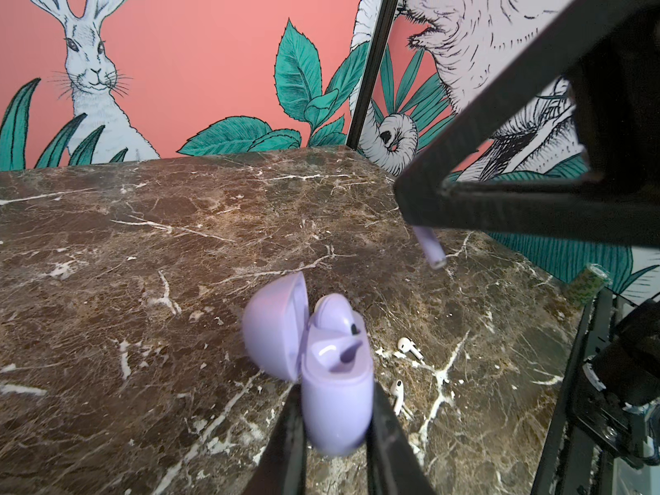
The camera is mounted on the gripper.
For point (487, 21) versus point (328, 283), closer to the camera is point (328, 283).
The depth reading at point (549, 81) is 2.3 in.
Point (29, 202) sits 15.3 in from the camera.
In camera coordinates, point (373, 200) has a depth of 25.3 in.
